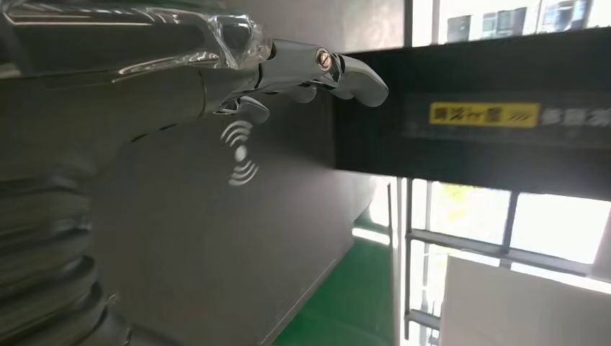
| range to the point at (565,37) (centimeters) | 24.8 |
